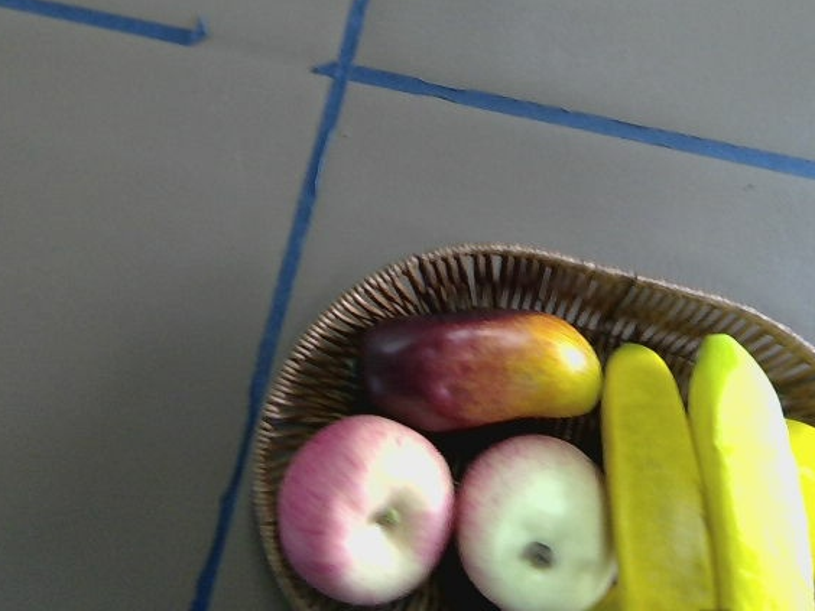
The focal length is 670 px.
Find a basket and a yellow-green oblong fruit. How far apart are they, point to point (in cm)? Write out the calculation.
Basket: at (616, 306), depth ≈ 34.8 cm
Yellow-green oblong fruit: at (650, 465), depth ≈ 28.8 cm
Offset in the image plane ≈ 6.5 cm
Depth offset = 34.8 - 28.8 = 6.0 cm
Straight-line distance = √(offset in the image plane² + depth offset²) = √(6.5² + 6.0²) = 8.8 cm
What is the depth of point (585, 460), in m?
0.319
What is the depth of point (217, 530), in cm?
38.0
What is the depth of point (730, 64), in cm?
38.3
